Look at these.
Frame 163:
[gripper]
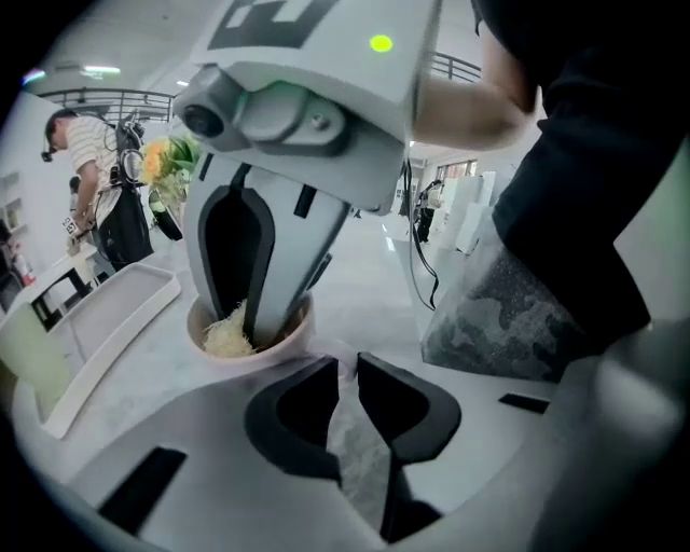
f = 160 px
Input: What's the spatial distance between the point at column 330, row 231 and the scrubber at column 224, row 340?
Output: 3.7 in
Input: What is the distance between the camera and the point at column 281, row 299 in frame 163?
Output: 3.4 in
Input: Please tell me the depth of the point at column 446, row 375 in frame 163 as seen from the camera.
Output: 5.7 in
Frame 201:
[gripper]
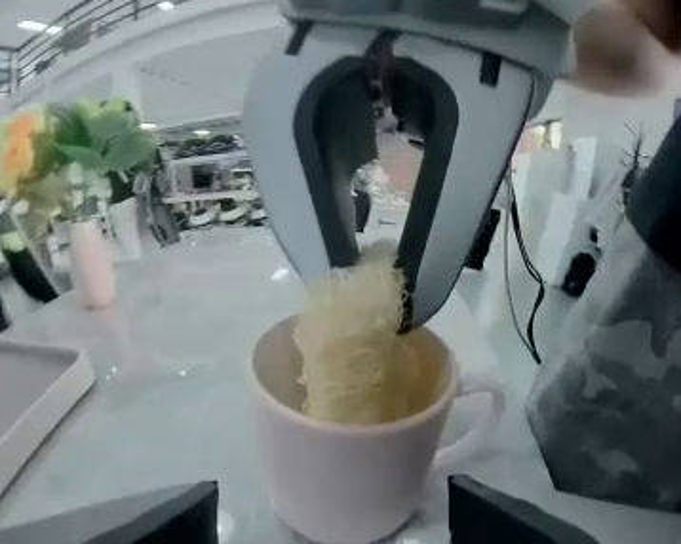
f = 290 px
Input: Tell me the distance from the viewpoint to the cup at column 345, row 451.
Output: 3.4 in
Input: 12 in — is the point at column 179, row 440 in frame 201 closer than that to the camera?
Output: yes
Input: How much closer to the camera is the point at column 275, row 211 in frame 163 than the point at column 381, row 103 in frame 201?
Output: 2.4 in
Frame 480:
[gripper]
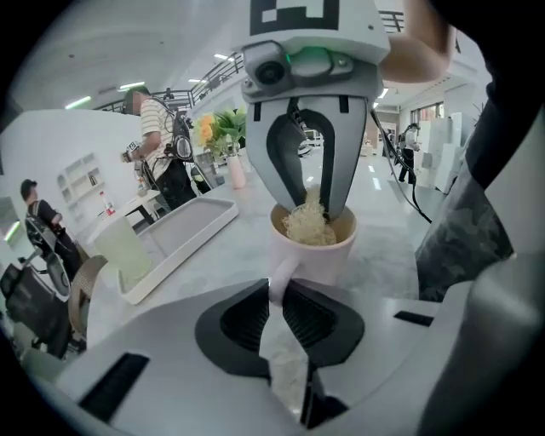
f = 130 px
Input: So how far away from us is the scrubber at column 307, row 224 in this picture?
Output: 3.9 in
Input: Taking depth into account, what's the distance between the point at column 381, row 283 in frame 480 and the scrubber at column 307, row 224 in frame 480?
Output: 5.3 in
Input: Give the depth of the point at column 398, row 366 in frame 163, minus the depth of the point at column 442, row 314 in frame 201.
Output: -7.5 in
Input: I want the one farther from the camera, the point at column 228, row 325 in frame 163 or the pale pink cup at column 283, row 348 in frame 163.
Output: the point at column 228, row 325 in frame 163
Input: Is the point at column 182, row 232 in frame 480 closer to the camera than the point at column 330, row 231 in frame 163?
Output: no
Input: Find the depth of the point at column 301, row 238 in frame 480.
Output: 3.6 in
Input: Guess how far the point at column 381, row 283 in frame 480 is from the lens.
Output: 4.8 in
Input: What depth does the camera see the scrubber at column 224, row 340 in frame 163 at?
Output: 3.3 in
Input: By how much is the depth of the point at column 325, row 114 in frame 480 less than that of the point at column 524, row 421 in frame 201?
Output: 3.5 in
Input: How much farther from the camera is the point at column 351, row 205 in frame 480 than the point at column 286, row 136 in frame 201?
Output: 6.3 in
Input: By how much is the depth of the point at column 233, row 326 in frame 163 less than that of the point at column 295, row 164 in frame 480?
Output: 1.3 in
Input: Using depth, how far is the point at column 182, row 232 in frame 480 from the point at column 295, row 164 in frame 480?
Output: 11.6 in
